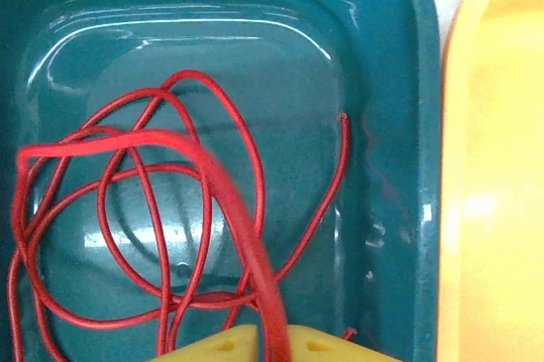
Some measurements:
How far does the hand have to reach forward to get level with the teal plastic tub located at (310, 34) in inches? Number only.
3.9

Give me the side offset to the teal plastic tub located at (310, 34), measured from the fingertips. Give it in inches. Number only. Count left as positive.
-0.6

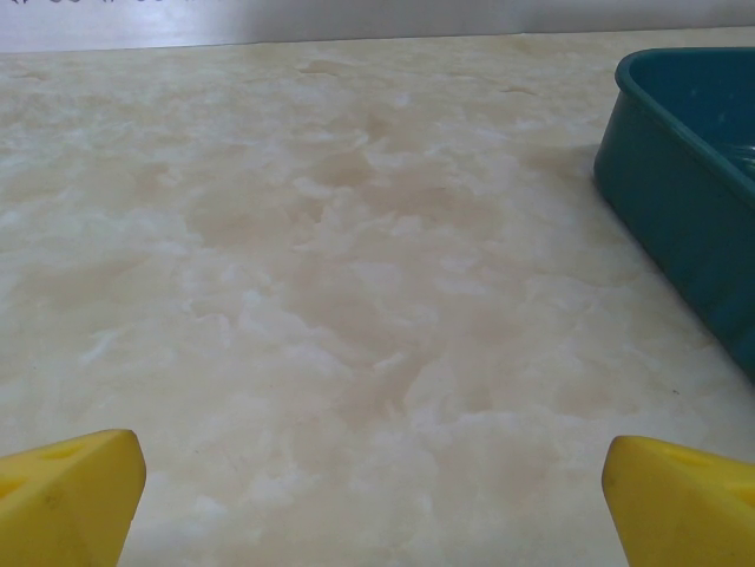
How far does the hand have to reach forward to get level with the teal plastic tub located at (675, 162) in inches? Number only.
5.4

Give me the side offset to the teal plastic tub located at (675, 162), measured from the fingertips. Give it in inches. Number only. Count left as positive.
-5.2

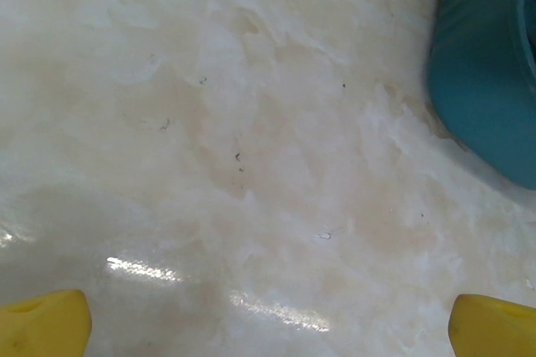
How far does the hand have to reach forward to get level with the teal bin located at (499, 51) in inches? Number only.
4.8

Give me the side offset to the teal bin located at (499, 51), measured from the fingertips. Give it in inches. Number only. Positive means left.
-4.5

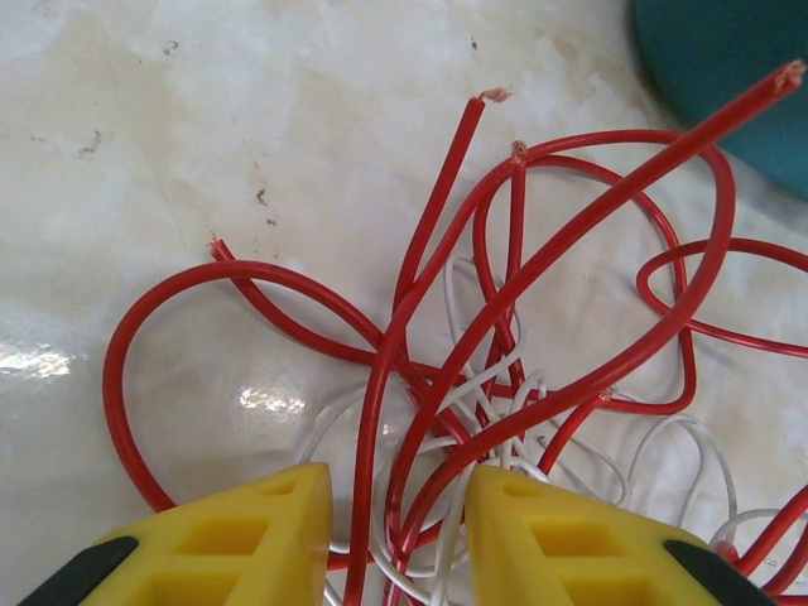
How far does the hand have to reach forward to get level with the teal bin located at (705, 49) in inches? Number only.
3.8

Give me the side offset to the teal bin located at (705, 49), measured from the fingertips. Give it in inches. Number only. Use signs: + is left.
-3.6

